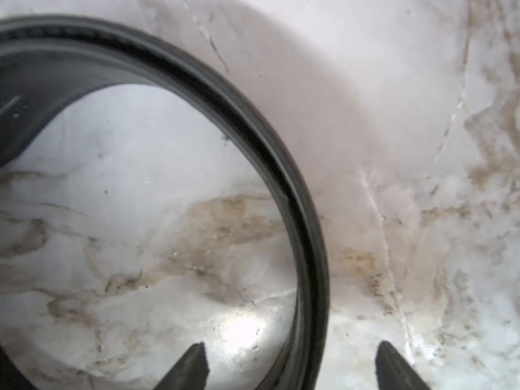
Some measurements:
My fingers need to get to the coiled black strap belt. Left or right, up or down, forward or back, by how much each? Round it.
Left: 4 inches; up: 4 inches; forward: 1 inch
